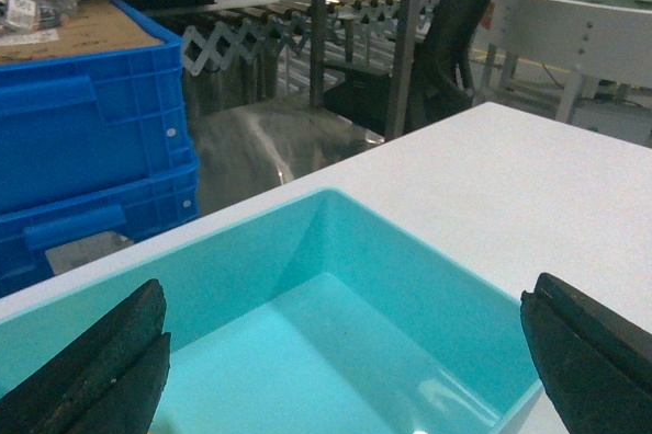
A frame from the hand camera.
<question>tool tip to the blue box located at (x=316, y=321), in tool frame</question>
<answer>Left: 0.3 cm, down: 24.5 cm, forward: 21.3 cm.</answer>
